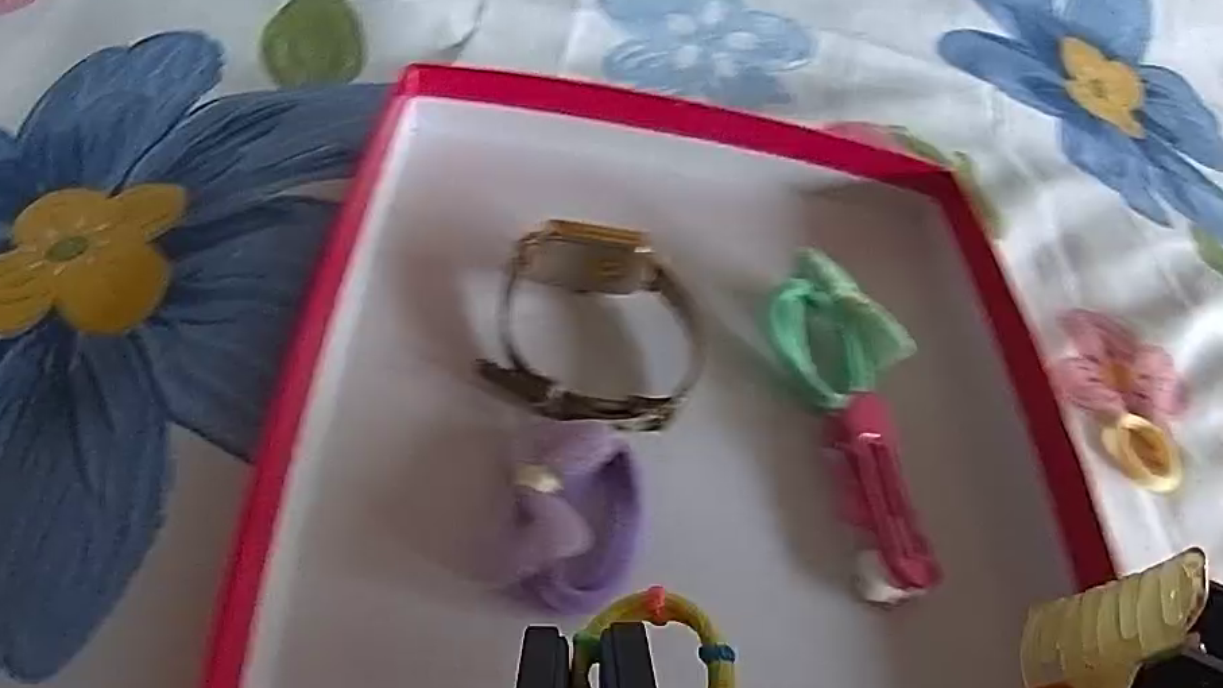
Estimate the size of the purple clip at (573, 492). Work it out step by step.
Physical span ≈ 4.6 cm
Endpoints: (573, 422), (573, 614)
Apparent span = 614 - 422 = 192 px
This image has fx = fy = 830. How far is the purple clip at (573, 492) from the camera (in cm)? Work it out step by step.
Depth = focal length × physical span / apparent span = 830 × 4.6 / 192 = 19.9 cm
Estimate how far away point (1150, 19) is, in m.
0.473
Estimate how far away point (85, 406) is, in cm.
20.5
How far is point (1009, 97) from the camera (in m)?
0.421
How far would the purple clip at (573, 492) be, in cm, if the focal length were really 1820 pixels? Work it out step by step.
Depth = focal length × physical span / apparent span = 1820 × 4.6 / 192 = 43.6 cm
